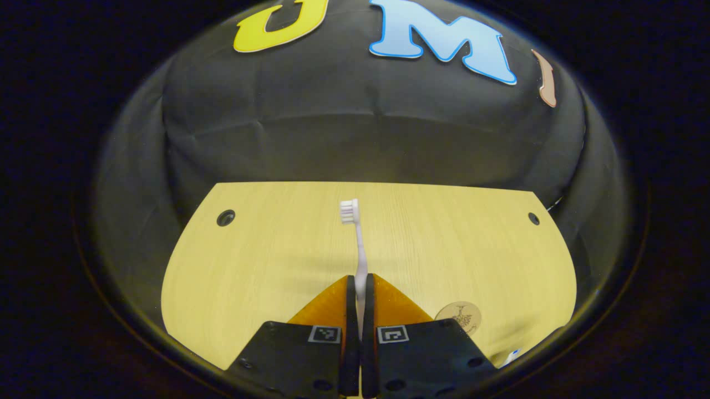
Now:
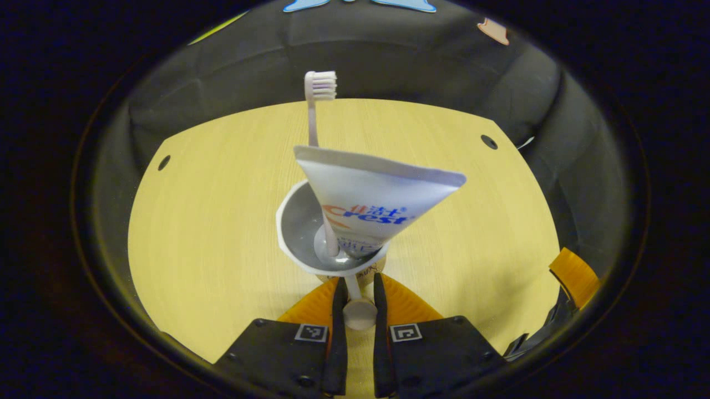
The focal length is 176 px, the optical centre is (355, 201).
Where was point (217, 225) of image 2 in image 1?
[226, 303]
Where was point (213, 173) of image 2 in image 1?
[227, 241]
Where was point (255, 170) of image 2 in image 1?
[274, 254]
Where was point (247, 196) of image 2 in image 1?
[263, 284]
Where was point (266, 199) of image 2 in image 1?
[284, 293]
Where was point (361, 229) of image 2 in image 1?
moved
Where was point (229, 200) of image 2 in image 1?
[242, 281]
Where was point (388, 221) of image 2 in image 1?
moved
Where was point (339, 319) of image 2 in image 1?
on the gripper
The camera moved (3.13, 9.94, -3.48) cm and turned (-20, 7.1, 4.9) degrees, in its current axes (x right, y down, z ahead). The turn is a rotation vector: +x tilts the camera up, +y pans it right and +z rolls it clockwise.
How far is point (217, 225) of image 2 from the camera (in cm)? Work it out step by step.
In image 1: (226, 303)
Lens distortion: too large to triangulate
Estimated depth: about 26.8 cm
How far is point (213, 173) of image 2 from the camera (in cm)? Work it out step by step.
In image 1: (227, 241)
Lens distortion: too large to triangulate
Estimated depth: about 32.2 cm
